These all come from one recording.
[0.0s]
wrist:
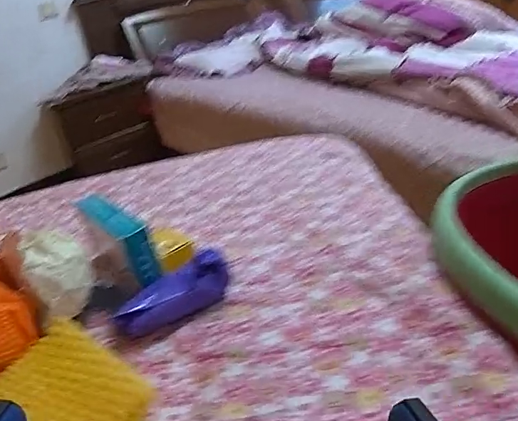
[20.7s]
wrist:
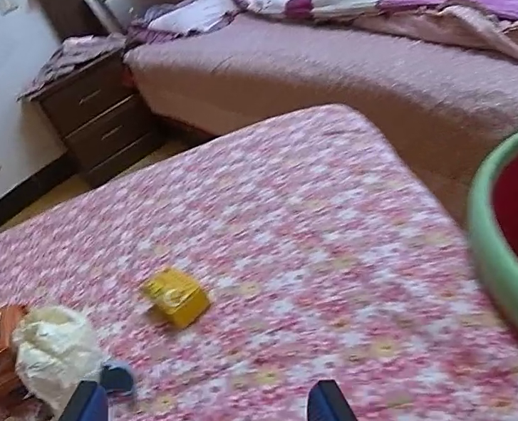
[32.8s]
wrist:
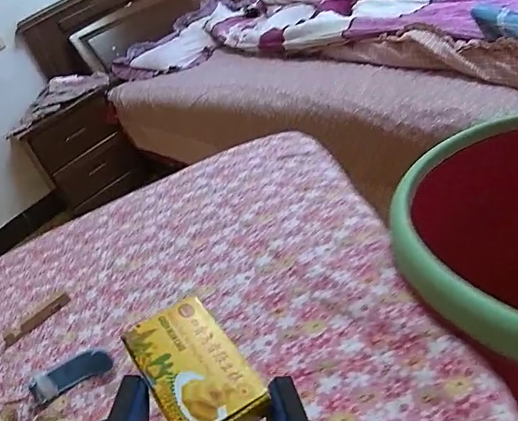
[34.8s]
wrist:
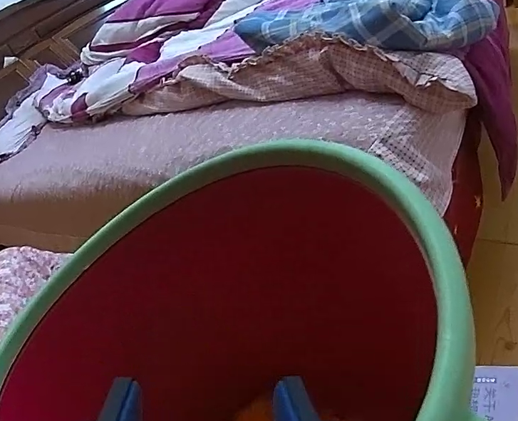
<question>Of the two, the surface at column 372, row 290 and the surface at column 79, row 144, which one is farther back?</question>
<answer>That's the surface at column 79, row 144.</answer>
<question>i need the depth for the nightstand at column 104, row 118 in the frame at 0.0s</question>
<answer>Somewhere near 181.7 cm.</answer>
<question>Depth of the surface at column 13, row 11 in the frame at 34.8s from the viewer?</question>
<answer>Looks like 202.2 cm.</answer>
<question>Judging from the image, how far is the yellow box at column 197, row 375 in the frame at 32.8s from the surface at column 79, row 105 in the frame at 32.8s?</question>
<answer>About 189.8 cm.</answer>
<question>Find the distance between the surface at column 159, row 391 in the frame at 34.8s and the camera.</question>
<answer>About 29.9 cm from the camera.</answer>
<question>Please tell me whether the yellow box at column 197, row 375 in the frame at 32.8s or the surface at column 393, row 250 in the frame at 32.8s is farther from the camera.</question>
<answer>That would be the surface at column 393, row 250 in the frame at 32.8s.</answer>
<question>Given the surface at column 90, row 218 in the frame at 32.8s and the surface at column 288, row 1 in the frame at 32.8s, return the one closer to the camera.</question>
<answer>The surface at column 90, row 218 in the frame at 32.8s is nearer.</answer>
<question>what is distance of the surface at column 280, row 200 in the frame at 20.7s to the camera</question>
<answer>I'd say 33.7 cm.</answer>
